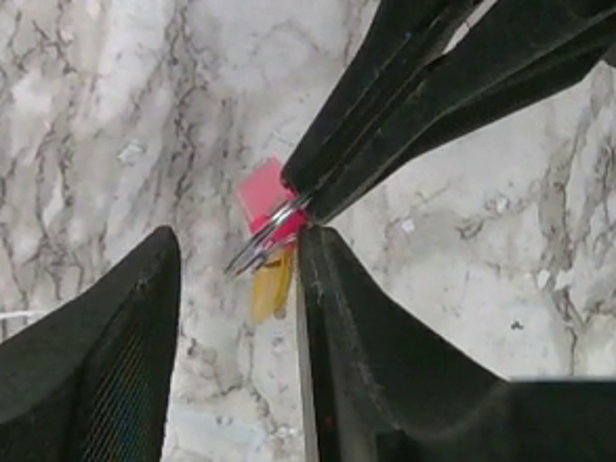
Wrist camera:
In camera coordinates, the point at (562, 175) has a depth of 38.4 cm.
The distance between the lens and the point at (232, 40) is 35.0 cm.
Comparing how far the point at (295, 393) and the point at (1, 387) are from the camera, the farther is the point at (295, 393).
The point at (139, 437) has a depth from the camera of 10.4 cm.
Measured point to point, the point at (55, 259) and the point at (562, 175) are 22.8 cm apart.
